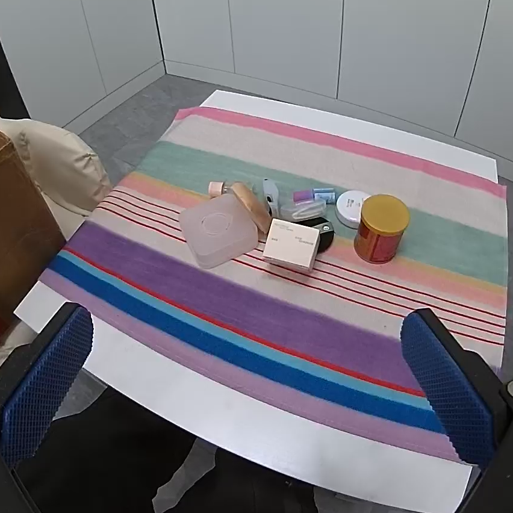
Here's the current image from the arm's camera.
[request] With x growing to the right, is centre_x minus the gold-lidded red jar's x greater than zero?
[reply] No
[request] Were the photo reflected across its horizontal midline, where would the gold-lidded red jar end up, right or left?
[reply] Right
